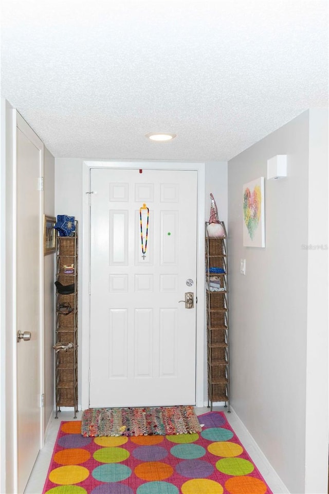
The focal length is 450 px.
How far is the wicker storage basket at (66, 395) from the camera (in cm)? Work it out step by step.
Opposite edges: (65, 385), (65, 407)
Actual span ≈ 19.5 cm
Apparent span = 407 − 385 = 22 px
Distance from the camera = focal length × actual span / apparent span = 450 × 19.5 / 22 = 398.9 cm
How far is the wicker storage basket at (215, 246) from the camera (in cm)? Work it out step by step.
Opposite edges: (215, 238), (215, 256)
Actual span ≈ 16.5 cm
Apparent span = 256 − 238 = 18 px
Distance from the camera = focal length × actual span / apparent span = 450 × 16.5 / 18 = 412.5 cm
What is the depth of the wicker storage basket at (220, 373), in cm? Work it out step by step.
Opposite edges: (220, 364), (219, 383)
Actual span ≈ 17.5 cm
Apparent span = √((220 − 219)² + (383 − 364)²) = 19 px
Distance from the camera = focal length × actual span / apparent span = 450 × 17.5 / 19 = 414.5 cm
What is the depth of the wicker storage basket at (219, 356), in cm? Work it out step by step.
Opposite edges: (209, 355), (227, 355)
Actual span ≈ 16.4 cm
Apparent span = 227 − 209 = 18 px
Distance from the camera = focal length × actual span / apparent span = 450 × 16.4 / 18 = 410.0 cm
